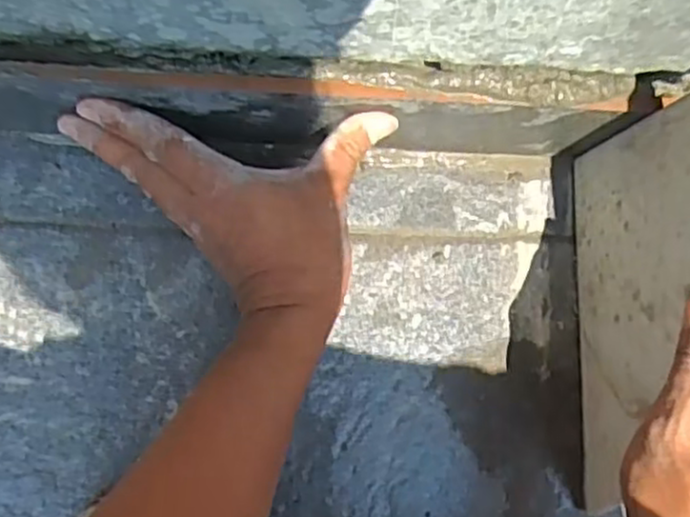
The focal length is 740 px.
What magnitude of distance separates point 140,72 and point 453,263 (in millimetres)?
211

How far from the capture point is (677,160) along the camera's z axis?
1.183 feet

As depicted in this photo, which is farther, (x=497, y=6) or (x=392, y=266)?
(x=392, y=266)

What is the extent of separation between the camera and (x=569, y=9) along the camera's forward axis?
28.9cm

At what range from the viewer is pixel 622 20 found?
29.5 cm

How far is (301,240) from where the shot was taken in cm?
35.1

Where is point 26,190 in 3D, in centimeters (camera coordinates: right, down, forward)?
(-18.2, -3.9, 41.9)

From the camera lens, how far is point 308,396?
0.427 m

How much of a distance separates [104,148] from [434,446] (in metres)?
0.250

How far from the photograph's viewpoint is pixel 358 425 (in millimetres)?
428

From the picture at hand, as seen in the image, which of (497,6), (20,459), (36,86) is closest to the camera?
(497,6)

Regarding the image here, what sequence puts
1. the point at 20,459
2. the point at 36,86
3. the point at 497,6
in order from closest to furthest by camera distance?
the point at 497,6
the point at 36,86
the point at 20,459

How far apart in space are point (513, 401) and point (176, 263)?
0.708 feet

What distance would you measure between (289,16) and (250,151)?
0.501ft

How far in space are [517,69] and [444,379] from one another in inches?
7.22

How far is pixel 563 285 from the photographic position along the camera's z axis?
0.456m

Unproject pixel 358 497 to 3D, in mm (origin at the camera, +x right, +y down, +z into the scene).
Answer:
(8, 138, 423)

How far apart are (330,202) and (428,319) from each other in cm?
11.1

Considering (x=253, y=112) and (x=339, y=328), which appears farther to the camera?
(x=339, y=328)

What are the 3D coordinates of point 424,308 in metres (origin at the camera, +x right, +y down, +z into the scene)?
(0.048, 0.030, 0.441)

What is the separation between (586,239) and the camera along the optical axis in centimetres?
44.4

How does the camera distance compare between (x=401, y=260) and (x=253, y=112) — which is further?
(x=401, y=260)

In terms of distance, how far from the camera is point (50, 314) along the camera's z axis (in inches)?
16.19
